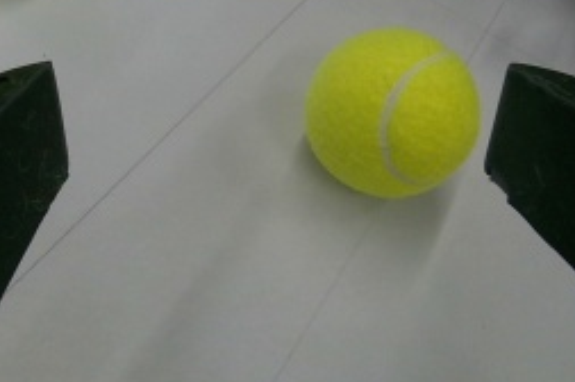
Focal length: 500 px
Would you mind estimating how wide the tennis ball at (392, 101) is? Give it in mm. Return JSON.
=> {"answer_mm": 62}
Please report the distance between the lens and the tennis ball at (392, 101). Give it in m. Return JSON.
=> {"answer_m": 0.168}
